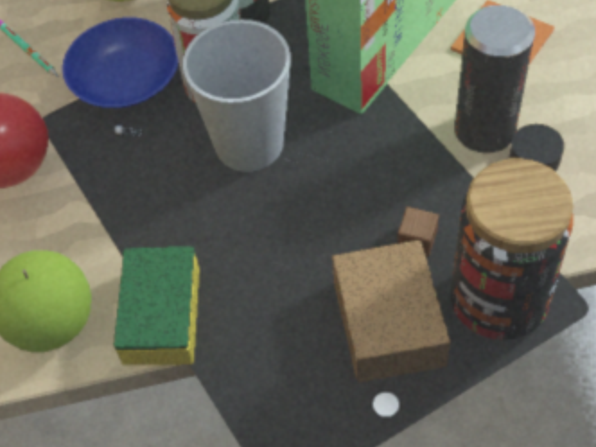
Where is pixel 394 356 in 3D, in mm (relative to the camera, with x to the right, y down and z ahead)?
(70, 97, 787)

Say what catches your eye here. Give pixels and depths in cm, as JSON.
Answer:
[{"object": "sponge", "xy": [157, 306], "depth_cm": 82.1}, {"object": "cup", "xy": [241, 72], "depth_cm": 91.3}, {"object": "cube", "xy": [419, 228], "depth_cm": 85.6}]

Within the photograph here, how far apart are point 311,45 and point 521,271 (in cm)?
29.8

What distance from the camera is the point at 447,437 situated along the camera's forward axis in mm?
1457

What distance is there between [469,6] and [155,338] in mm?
452

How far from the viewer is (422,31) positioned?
98.4cm

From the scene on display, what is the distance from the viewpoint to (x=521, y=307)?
2.560 feet

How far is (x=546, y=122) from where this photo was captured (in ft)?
3.079

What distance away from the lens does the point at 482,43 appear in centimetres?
81.6

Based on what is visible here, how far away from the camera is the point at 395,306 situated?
2.632 feet

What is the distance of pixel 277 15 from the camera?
1025mm

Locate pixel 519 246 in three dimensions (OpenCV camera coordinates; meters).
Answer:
(0.146, 0.015, 0.714)

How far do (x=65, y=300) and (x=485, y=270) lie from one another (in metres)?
0.310

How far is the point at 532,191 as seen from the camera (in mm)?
731
